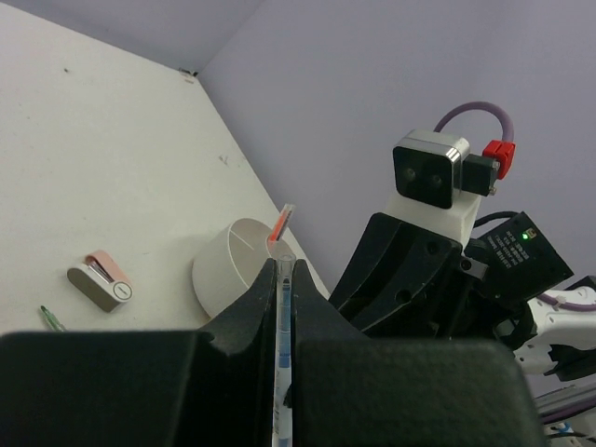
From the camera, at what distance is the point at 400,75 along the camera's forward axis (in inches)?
29.19

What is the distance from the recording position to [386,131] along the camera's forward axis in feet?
2.50

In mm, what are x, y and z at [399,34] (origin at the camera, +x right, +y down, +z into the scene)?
(195, -391, 736)

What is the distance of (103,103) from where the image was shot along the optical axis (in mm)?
562

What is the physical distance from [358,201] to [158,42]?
21.85 inches

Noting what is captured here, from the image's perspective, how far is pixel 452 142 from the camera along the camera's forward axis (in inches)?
8.38

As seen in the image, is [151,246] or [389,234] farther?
[151,246]

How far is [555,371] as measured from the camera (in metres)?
0.47

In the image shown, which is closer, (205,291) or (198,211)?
(205,291)

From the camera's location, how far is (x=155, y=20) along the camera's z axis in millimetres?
725

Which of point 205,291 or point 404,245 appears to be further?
point 205,291

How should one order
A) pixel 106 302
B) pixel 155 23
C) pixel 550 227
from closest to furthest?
pixel 106 302, pixel 550 227, pixel 155 23

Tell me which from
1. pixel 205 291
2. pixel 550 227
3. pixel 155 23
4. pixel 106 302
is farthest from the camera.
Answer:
pixel 155 23

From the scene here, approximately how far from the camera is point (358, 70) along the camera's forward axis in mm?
775

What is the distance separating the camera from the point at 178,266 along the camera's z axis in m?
0.50

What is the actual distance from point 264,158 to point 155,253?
0.46 meters

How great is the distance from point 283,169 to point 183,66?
14.04 inches

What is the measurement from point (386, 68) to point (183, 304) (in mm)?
610

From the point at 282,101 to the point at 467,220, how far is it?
27.87 inches

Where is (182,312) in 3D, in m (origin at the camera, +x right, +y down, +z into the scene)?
(-0.154, 0.109, 0.457)

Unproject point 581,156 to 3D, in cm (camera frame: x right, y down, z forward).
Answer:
(48.9, -12.2, 63.2)

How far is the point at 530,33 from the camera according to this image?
2.120ft

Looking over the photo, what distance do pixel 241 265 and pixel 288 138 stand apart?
1.486 ft
